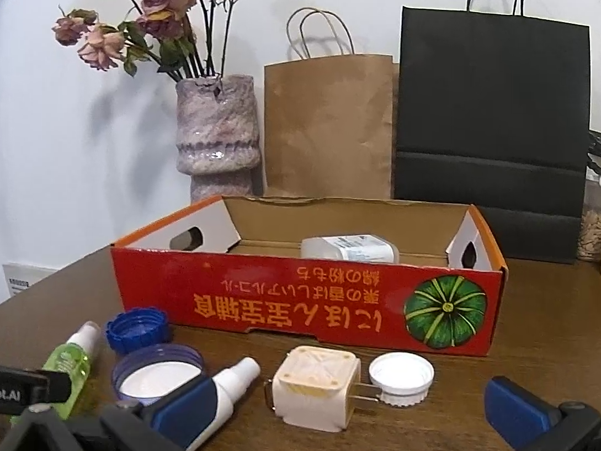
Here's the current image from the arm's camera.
<question>I need the actual distance from the blue cap located at (138,329) to the black bag located at (491,120), not the on-screen one. I need it in cm.</question>
<answer>45.7 cm or so.</answer>
<question>I need the actual distance from the brown paper bag located at (328,126) to the red cardboard box located at (307,302), not the on-screen one. I need it in cm.</question>
<answer>35.0 cm or so.</answer>
<question>I need the actual distance from the white cap located at (402,377) to the purple-rimmed lid located at (158,374), not the on-screen one. I need it in cm.</question>
<answer>17.0 cm or so.</answer>
<question>I need the actual distance from the cream plug adapter located at (318,389) to the small white spray bottle located at (227,397), not the on-screen one. I need it in cm.</question>
<answer>5.4 cm or so.</answer>
<question>Quick check: the white cap located at (402,377) wider than 9 cm?</question>
<answer>no</answer>
<question>Jaw opening for the cream plug adapter located at (318,389)? I need it in cm.</question>
<answer>That'd be about 5.0 cm.</answer>
